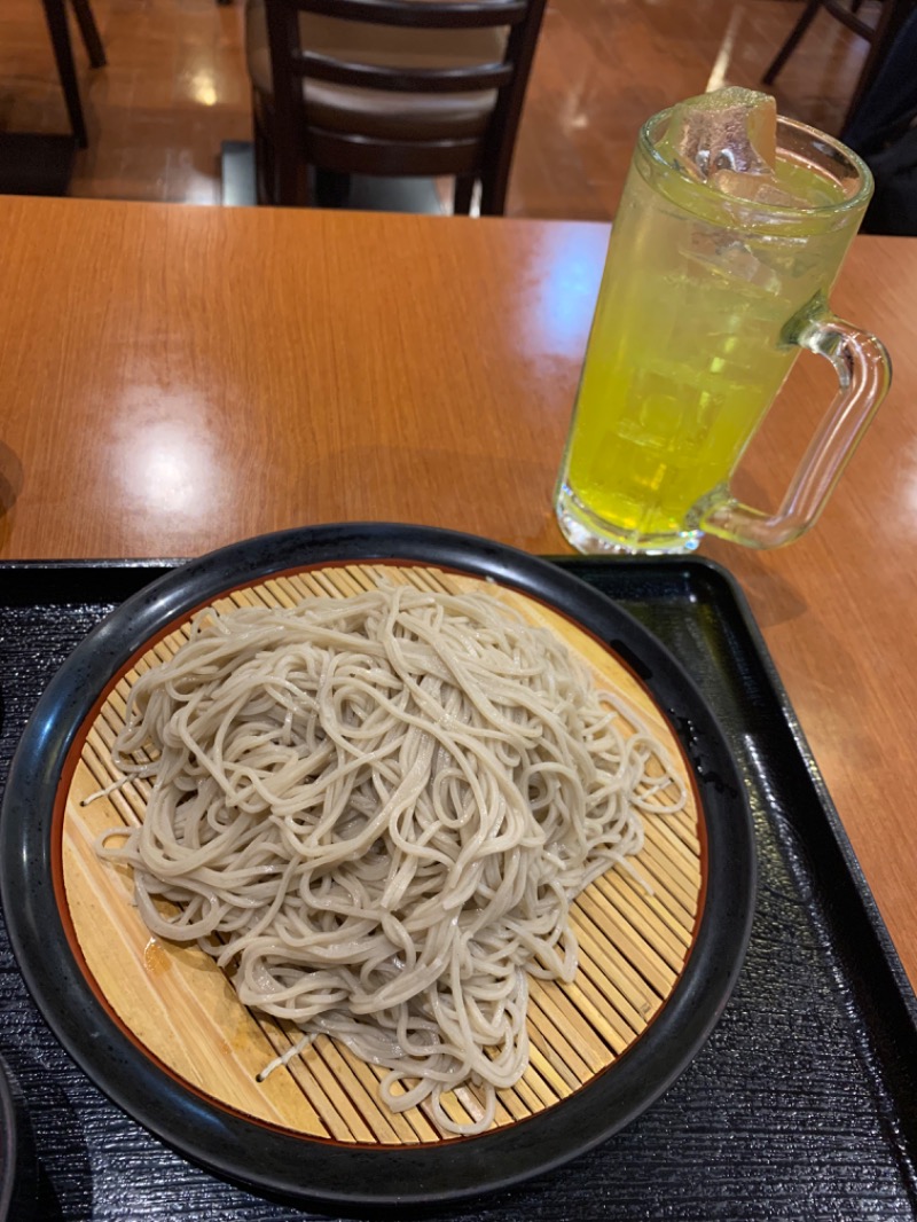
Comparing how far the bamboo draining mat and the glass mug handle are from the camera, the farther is the glass mug handle.
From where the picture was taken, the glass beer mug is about 468 mm away.
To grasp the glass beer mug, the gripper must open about 114 mm.
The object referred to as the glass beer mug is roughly 176 mm long.
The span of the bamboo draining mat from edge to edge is 191 mm.
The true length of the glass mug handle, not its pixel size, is 93 mm.
